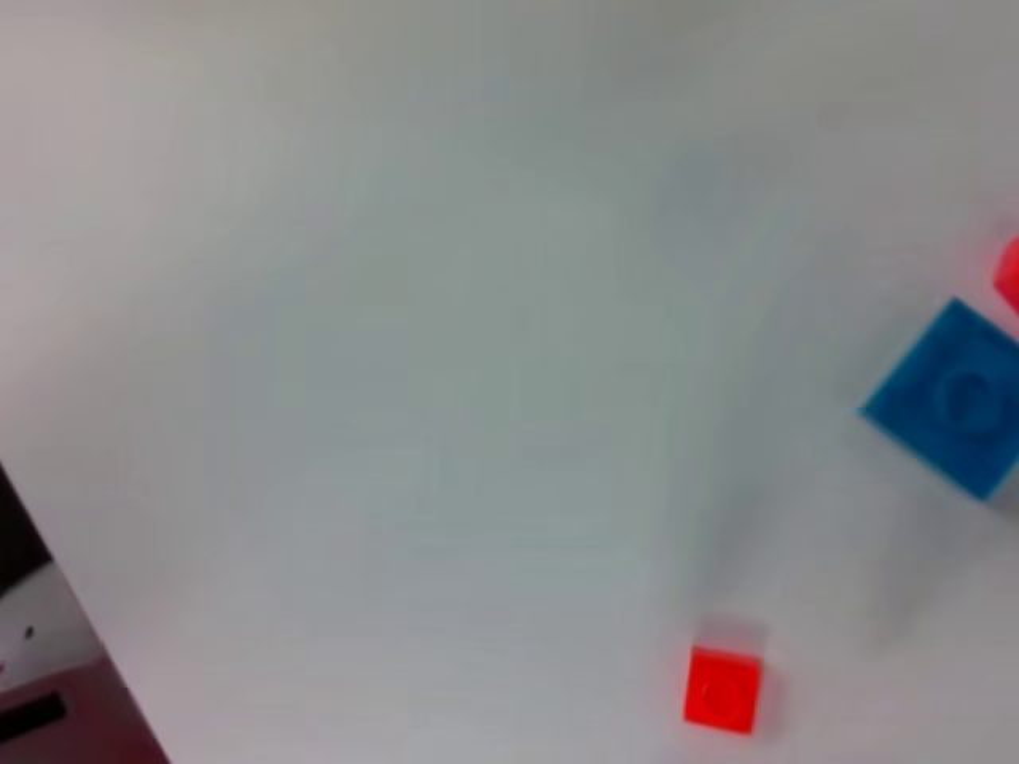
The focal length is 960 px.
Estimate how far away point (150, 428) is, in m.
0.252
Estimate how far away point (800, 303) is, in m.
0.229
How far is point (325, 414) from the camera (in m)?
0.245
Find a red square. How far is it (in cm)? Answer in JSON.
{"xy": [725, 689], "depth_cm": 22.3}
